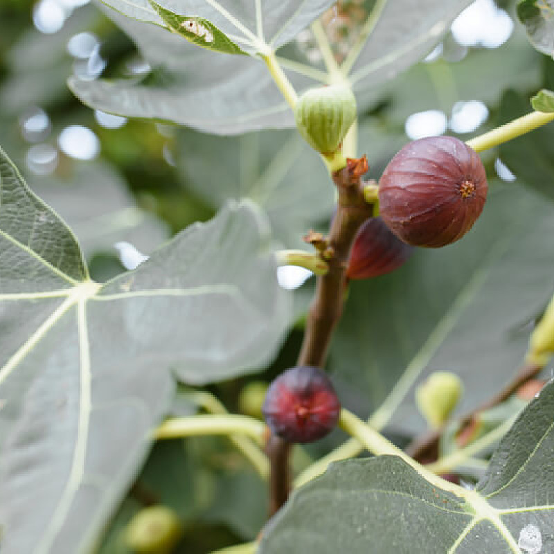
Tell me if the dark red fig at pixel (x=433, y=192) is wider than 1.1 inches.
yep
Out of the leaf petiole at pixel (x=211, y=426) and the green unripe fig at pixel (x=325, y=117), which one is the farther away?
the leaf petiole
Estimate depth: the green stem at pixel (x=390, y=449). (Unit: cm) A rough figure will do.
46 centimeters
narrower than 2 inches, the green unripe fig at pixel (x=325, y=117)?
yep
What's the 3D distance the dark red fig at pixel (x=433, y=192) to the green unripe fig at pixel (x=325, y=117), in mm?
53 millimeters
